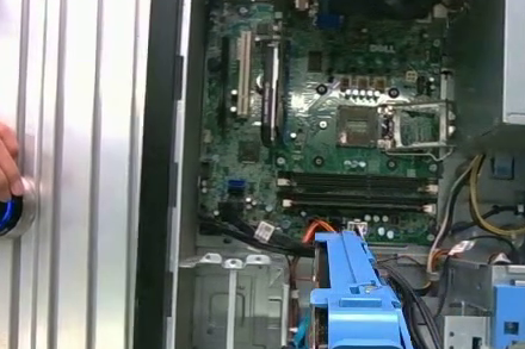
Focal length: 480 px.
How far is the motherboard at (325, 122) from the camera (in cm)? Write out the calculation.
Real span ~ 24.8 cm
Endpoints: (203, 118), (449, 128)
Span in pixels = sqrt((449 - 203)**2 + (128 - 118)**2) = 246 px
Depth = focal length * real span / span in pixels = 480 * 24.8 / 246 = 48.4 cm
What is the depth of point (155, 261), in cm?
32.4
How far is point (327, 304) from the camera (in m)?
0.129
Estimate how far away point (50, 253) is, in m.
0.495
